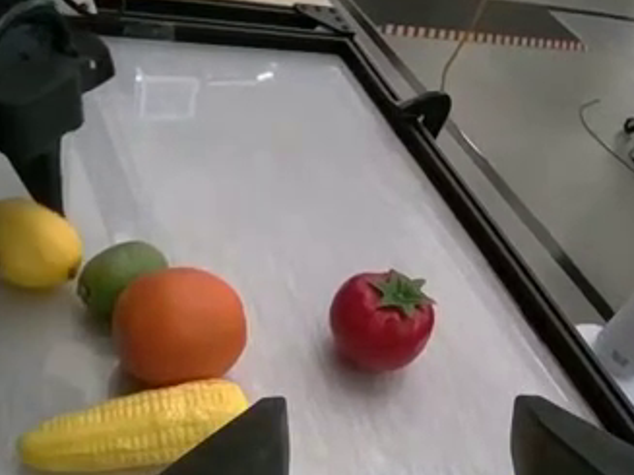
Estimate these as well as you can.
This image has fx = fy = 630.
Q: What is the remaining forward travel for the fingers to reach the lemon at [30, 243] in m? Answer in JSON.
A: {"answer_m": 0.261}
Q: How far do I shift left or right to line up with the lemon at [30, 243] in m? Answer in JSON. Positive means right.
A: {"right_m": -0.194}
